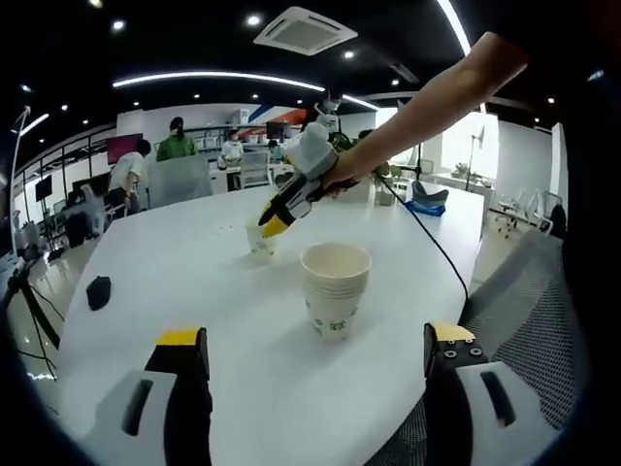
**I'd like the distance from the camera to the spot at (358, 285).**
Looks like 0.19 m.

**Checking: how far is the spot at (373, 184) from my camera right now?**
I'd estimate 0.99 m.

**Can you tell me whether the spot at (184, 111) or the spot at (275, 167) is closer to the camera?**
It looks like the spot at (275, 167) is nearer.

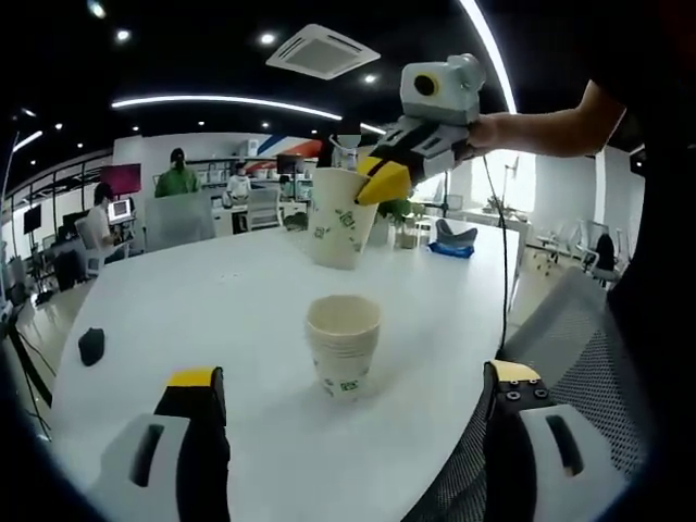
**I'd like the distance from the camera to the spot at (210, 387).**
Looks like 0.07 m.

**Checking: how far is the spot at (223, 214) from my camera right now?**
I'd estimate 2.54 m.

**Can you tell me whether the spot at (406, 283) or the spot at (521, 196) is closer to the camera?**
It looks like the spot at (406, 283) is nearer.

